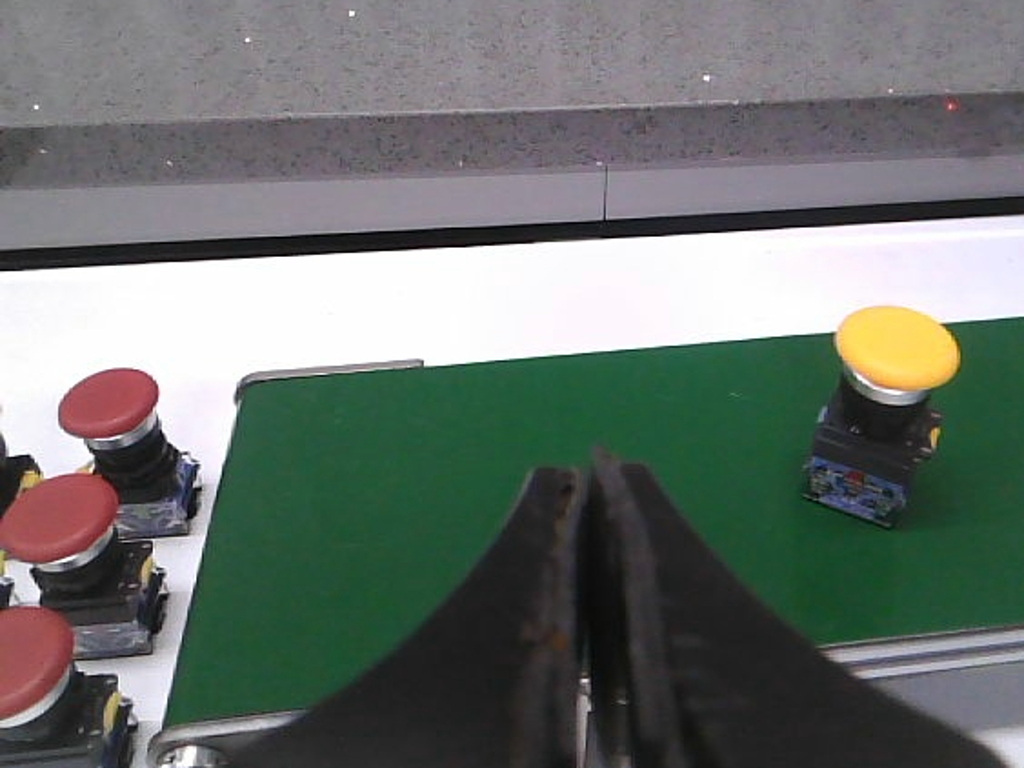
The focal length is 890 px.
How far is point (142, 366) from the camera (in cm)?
48.8
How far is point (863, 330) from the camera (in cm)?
30.3
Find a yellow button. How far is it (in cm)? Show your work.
Location: (899, 348)
Edges: (837, 348), (957, 348)
Size in the image = 957 - 837 = 120 px
Real size: about 3.8 cm
Distance from the camera = focal length * real size / size in the image = 890 * 3.8 / 120 = 28.2 cm
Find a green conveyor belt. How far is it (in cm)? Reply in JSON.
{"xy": [370, 485], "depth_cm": 34.0}
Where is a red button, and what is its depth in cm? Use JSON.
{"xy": [111, 403], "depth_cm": 36.4}
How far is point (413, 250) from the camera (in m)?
0.573
